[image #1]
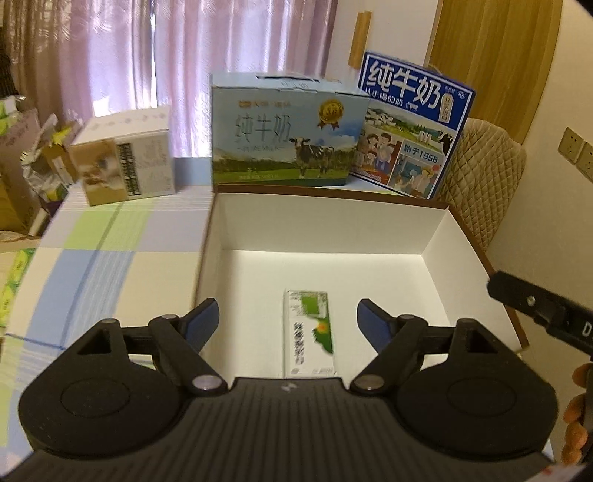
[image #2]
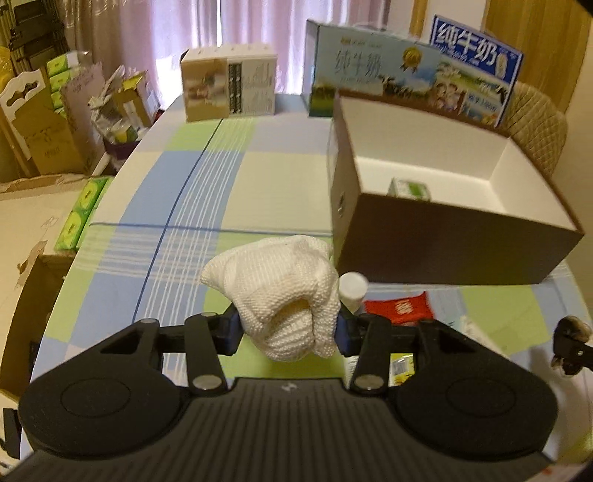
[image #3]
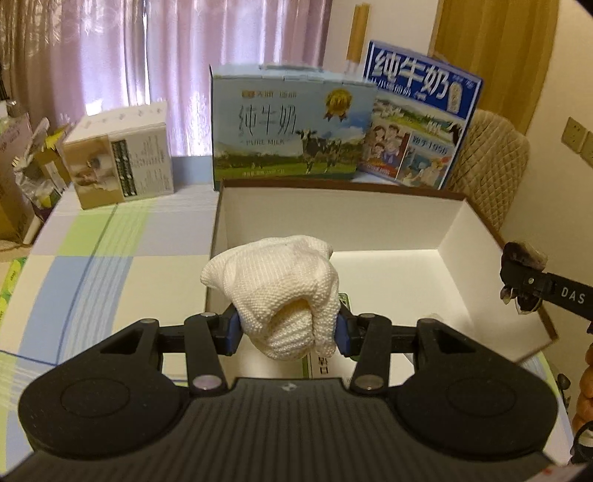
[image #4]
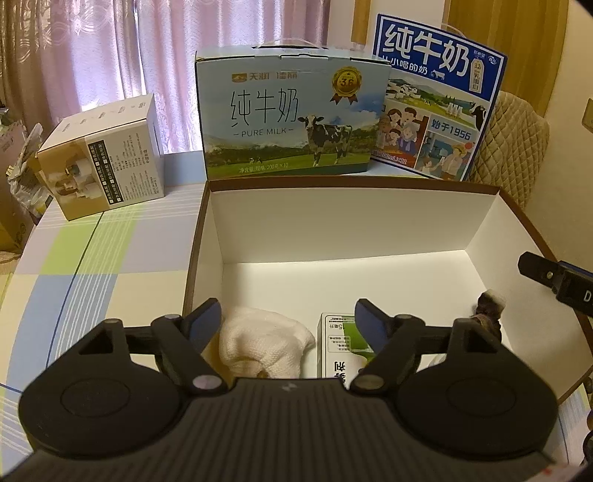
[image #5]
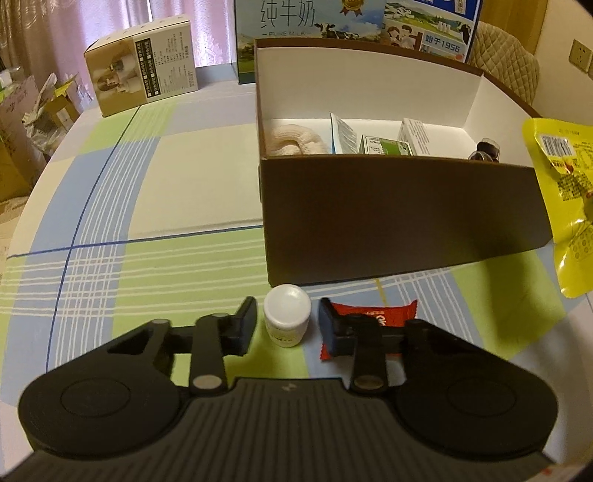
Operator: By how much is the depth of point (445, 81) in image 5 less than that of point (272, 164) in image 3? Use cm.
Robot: 15.3 centimetres.
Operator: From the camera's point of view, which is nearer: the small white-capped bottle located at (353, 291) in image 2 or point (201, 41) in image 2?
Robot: The small white-capped bottle located at (353, 291) in image 2.
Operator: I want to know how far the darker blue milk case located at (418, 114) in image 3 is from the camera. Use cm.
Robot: 45.2 centimetres.
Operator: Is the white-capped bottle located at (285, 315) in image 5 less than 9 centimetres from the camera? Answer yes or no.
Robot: No.
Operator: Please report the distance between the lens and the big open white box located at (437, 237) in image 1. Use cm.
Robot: 40.3 centimetres.
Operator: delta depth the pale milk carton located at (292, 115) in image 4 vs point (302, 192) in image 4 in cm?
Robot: 10.3 centimetres.
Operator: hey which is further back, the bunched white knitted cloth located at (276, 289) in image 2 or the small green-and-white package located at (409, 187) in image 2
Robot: The small green-and-white package.
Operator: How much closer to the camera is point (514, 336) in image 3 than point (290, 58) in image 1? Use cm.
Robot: 90.7 centimetres.
